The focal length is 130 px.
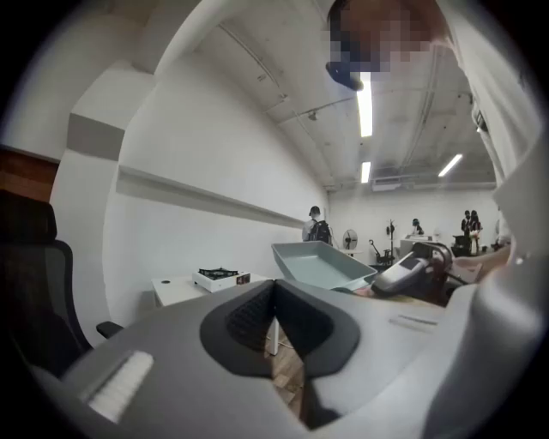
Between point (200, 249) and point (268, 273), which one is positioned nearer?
point (200, 249)

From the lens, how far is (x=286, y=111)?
71.30 inches

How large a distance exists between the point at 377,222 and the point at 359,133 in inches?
126.57

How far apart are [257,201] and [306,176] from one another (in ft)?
6.77

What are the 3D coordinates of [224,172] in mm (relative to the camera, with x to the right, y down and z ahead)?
(-507, -453, 1182)

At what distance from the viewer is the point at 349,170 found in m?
3.51

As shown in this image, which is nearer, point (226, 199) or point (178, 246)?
point (178, 246)

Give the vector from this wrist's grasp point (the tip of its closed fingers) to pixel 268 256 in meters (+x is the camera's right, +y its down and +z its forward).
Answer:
(-0.131, 0.536, 1.842)

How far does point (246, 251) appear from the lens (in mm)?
1585

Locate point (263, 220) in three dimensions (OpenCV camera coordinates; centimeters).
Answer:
(-18.2, 3.0, 191.1)

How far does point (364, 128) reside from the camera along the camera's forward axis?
5.213ft

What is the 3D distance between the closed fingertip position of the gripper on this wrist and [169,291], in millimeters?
885

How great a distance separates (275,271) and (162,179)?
1.97m

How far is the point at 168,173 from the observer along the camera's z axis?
2.468 feet

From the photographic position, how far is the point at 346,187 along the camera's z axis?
464.6 centimetres

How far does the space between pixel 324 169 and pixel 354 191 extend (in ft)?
6.28

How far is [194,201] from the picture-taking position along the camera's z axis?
107.6cm

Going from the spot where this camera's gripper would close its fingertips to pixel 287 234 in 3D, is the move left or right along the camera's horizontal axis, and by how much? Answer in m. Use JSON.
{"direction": "right", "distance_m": 0.222}

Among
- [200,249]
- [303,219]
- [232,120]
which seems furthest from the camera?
[303,219]

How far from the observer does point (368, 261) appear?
386.8cm

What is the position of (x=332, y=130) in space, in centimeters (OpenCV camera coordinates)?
(114.1, -178.8, 220.3)

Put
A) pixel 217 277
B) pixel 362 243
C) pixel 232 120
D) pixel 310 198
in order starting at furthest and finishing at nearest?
pixel 362 243, pixel 310 198, pixel 232 120, pixel 217 277

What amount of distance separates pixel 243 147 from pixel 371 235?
4.79 m

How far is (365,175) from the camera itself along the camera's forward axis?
10.022 ft

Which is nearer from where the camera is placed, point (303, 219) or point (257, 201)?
point (257, 201)

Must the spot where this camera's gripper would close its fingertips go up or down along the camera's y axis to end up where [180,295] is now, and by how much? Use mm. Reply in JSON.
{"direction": "down", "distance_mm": 382}

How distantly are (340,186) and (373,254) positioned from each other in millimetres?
2742
